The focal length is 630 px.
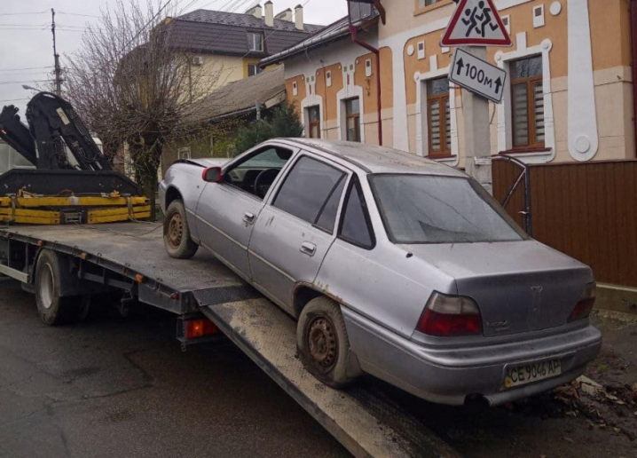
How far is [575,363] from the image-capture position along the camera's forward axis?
13.1ft

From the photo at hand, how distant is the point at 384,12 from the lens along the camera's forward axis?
554 inches

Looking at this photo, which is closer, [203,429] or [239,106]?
[203,429]

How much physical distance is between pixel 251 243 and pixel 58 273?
321cm

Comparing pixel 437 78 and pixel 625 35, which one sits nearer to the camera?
pixel 625 35

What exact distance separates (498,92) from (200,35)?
27.1 metres

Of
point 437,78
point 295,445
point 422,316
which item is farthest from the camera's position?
point 437,78

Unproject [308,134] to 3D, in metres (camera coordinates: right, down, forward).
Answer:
(-0.29, -2.71, 18.09)

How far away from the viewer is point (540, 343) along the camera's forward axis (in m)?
3.81

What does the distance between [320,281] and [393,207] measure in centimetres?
69

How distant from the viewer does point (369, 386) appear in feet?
13.9

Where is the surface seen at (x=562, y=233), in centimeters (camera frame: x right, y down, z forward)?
(313, 6, 807)

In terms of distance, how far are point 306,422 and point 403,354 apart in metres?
1.41

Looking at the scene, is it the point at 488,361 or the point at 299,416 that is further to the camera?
the point at 299,416

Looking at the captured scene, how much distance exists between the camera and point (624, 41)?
9.41 metres

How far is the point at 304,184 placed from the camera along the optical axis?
483cm

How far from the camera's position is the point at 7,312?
8289 mm

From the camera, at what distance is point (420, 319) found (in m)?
3.50

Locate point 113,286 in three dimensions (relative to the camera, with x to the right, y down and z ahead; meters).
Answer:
(-2.09, 0.58, 6.42)

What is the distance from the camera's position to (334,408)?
154 inches

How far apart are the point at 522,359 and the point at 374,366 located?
0.86 metres

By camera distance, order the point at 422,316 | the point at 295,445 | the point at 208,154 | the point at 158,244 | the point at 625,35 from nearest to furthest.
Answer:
the point at 422,316 < the point at 295,445 < the point at 158,244 < the point at 625,35 < the point at 208,154

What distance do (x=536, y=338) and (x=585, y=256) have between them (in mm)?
4503
